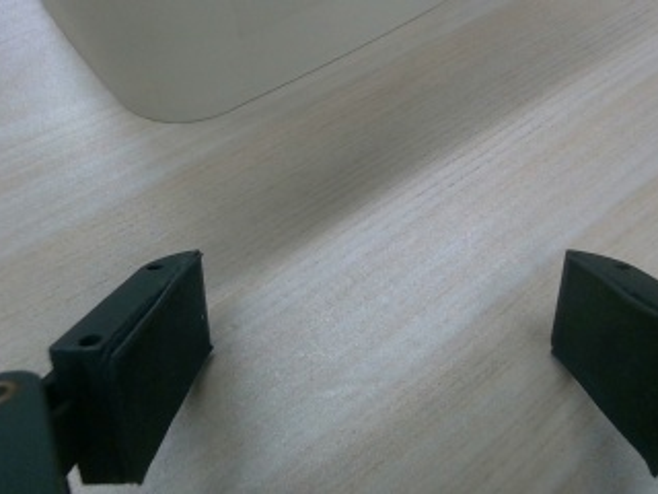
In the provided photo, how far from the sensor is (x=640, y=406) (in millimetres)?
68

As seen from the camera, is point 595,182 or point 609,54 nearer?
point 595,182

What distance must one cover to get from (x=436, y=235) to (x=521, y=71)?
0.243 feet

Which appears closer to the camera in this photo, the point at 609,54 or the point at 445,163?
the point at 445,163

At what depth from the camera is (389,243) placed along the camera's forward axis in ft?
0.382

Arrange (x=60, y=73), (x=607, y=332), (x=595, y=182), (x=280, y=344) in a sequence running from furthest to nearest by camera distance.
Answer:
(x=60, y=73)
(x=595, y=182)
(x=280, y=344)
(x=607, y=332)

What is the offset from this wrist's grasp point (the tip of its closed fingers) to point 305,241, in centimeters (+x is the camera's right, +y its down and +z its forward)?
(-2.1, -0.8, 0.5)

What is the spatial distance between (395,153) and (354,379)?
6.7 cm

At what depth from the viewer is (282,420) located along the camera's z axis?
0.096 meters

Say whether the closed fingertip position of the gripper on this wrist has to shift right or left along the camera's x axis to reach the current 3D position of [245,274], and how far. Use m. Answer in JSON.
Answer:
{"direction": "left", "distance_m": 0.036}

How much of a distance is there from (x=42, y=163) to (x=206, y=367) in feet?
0.264

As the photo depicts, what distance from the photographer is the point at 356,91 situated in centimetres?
14.4

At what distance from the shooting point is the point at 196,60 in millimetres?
121

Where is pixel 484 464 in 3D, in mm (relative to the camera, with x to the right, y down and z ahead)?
(32, 45, 91)

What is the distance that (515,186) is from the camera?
125 millimetres

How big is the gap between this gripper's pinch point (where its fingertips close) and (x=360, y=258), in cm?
0.8

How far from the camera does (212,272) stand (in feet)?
0.371

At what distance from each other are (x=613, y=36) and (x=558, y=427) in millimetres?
142

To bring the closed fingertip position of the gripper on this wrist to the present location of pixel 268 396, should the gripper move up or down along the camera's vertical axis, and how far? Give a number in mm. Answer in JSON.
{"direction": "down", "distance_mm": 26}

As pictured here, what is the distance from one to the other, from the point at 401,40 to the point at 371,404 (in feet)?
0.406

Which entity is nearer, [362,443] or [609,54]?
[362,443]

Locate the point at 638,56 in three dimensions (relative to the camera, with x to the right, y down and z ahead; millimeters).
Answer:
(109, -67, 151)

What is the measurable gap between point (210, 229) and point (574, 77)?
129 millimetres

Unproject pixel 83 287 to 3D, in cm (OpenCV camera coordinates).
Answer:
(-6.0, 1.0, 11.1)

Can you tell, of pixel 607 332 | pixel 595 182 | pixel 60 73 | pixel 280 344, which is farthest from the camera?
pixel 60 73

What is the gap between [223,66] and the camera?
12.6 centimetres

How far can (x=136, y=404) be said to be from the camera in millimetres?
65
